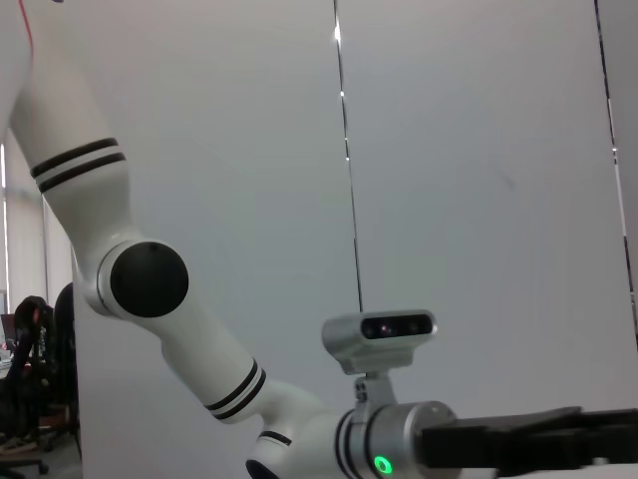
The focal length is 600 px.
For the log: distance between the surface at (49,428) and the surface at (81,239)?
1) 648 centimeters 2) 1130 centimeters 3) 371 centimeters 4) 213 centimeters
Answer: 3
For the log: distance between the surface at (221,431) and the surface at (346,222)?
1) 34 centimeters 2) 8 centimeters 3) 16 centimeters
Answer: 1
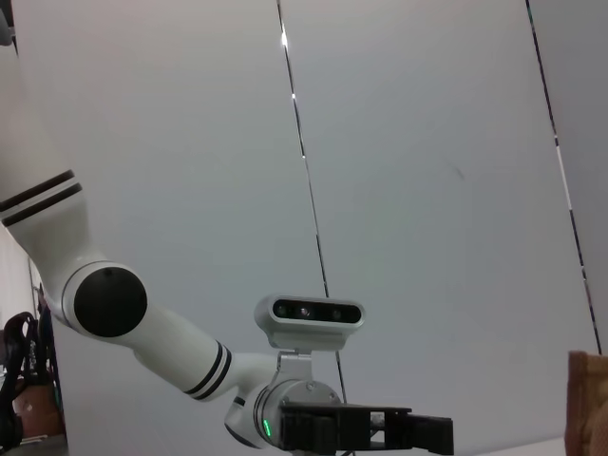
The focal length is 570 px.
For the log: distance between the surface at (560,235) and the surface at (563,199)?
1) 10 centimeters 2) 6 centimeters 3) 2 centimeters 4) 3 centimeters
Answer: 2
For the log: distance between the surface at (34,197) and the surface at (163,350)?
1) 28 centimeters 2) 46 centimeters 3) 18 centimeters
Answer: 3
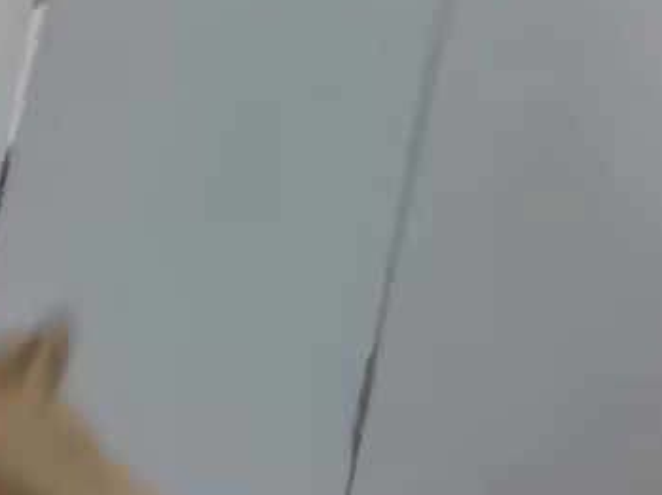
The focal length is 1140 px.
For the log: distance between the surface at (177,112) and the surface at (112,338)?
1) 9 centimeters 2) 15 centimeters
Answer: 2
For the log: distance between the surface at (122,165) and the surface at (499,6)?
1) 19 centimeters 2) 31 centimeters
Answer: 2
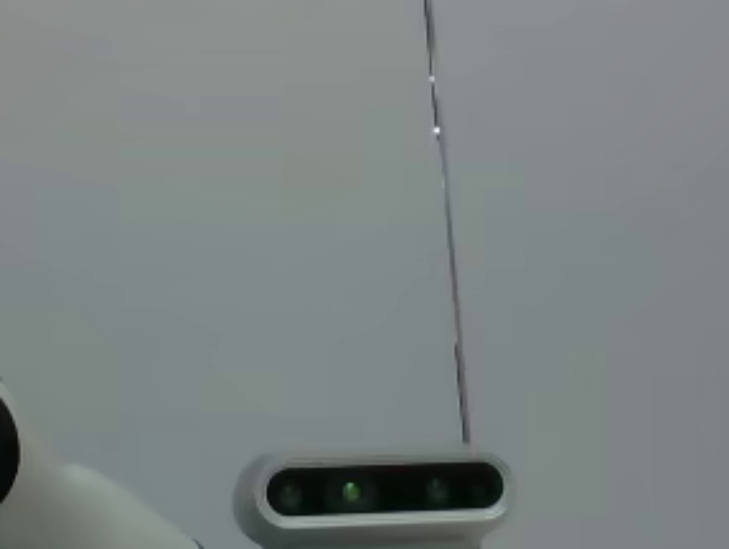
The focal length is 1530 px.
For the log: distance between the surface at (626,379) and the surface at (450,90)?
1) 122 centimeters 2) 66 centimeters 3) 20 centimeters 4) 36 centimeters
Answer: 3
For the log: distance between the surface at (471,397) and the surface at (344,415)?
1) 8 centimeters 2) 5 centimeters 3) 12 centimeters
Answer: 1
